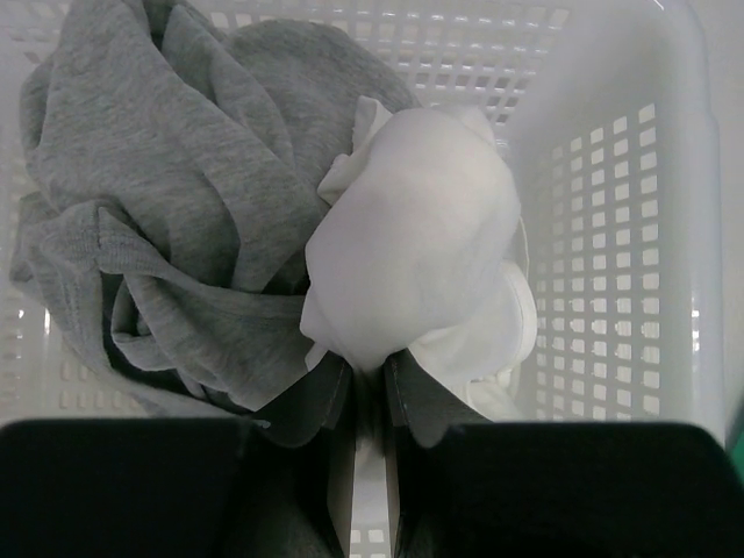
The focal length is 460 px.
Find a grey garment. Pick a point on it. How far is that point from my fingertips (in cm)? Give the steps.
Where the fingertips would meet: pixel (370, 338), depth ≈ 14.9 cm
Grey garment: pixel (181, 142), depth ≈ 13.9 cm
Forward = object depth − fingertip depth = 13.9 − 14.9 = -1.0 cm
Right of the fingertips ≈ -5.8 cm
Down from the fingertips ≈ -6.1 cm
Total distance = √(forward² + right² + down²) = √((-1.0)² + (-5.8)² + (-6.1)²) = 8.5 cm
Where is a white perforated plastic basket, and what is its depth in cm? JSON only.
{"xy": [593, 86], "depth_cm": 21.6}
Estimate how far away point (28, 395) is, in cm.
24.3
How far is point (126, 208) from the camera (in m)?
0.144
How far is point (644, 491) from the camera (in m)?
0.031
